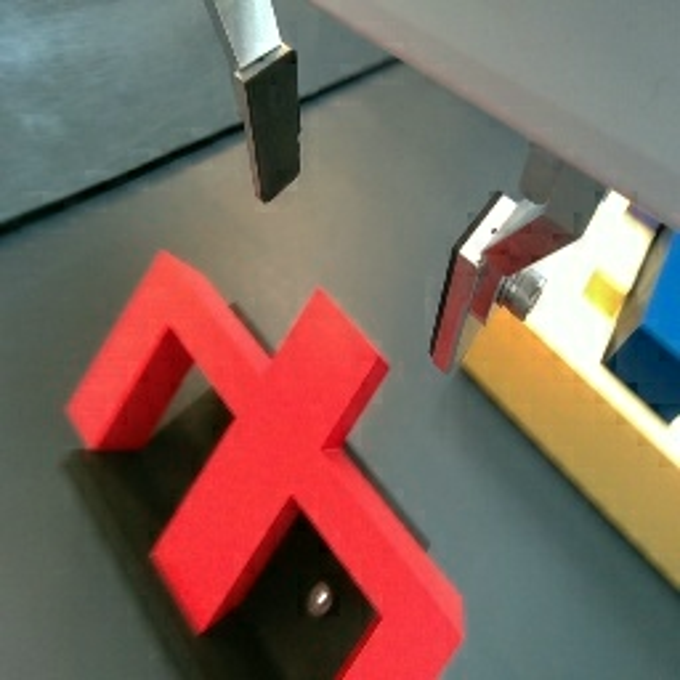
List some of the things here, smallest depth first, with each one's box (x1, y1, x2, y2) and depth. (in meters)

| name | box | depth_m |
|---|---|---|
| red plastic part | [66, 252, 462, 680] | 0.147 |
| black base plate | [66, 390, 375, 680] | 0.171 |
| blue block | [608, 234, 680, 420] | 0.208 |
| yellow wooden box | [465, 194, 680, 587] | 0.232 |

